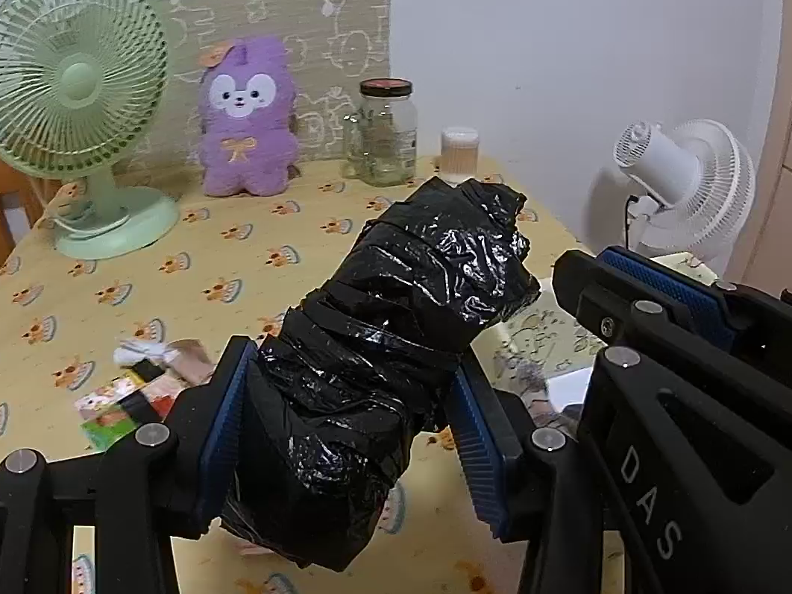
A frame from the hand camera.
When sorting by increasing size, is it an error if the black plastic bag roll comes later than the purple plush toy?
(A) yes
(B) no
A
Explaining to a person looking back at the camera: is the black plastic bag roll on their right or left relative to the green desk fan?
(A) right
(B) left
B
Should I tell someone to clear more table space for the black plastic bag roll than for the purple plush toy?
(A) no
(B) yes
A
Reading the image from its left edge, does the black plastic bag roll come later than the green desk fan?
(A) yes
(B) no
A
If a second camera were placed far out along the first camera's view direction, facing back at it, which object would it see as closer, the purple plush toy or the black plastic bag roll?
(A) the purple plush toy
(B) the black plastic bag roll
A
